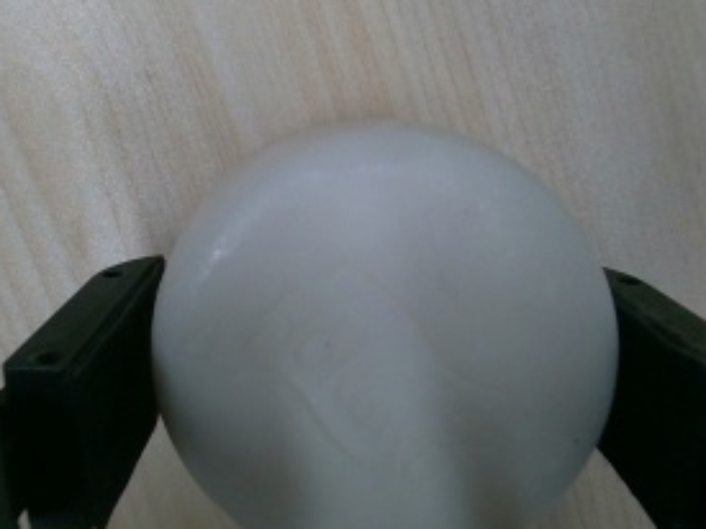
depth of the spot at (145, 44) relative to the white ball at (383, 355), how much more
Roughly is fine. 3 centimeters
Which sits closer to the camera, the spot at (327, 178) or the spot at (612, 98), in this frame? the spot at (327, 178)
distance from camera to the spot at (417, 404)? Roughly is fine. 7 centimeters
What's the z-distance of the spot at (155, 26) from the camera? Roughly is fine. 10 centimeters
